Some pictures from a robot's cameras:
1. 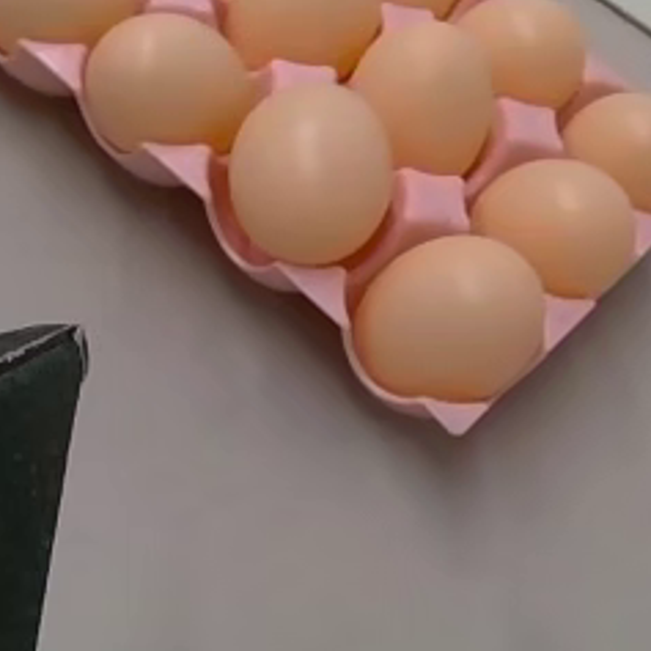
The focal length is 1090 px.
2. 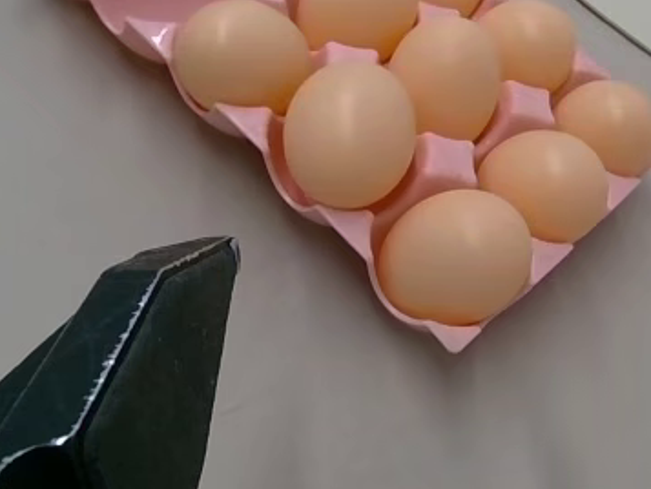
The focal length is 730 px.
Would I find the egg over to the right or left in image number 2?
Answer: right
